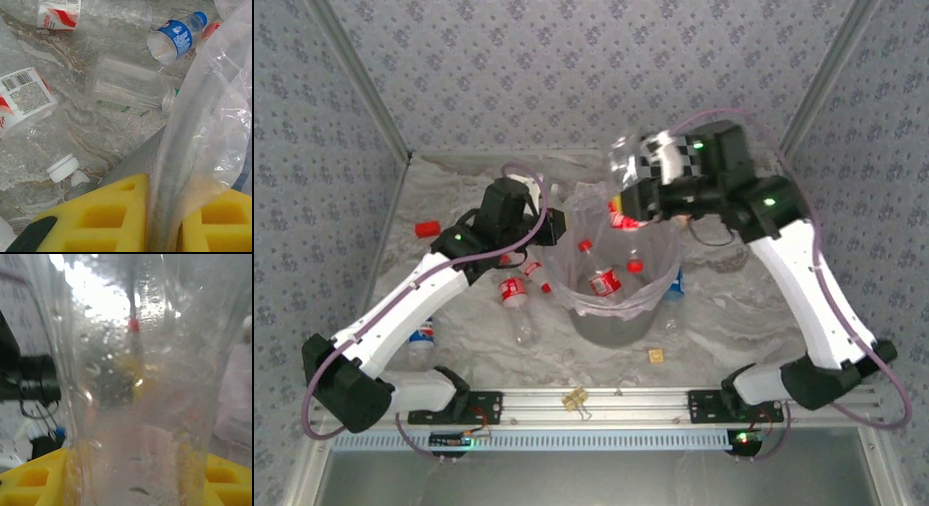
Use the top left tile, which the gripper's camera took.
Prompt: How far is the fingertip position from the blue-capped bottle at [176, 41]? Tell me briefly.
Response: Distance from the claw tips to the blue-capped bottle at [176, 41] is estimated at 318 mm.

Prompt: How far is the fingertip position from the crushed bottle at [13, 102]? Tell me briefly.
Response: Distance from the claw tips to the crushed bottle at [13, 102] is estimated at 225 mm.

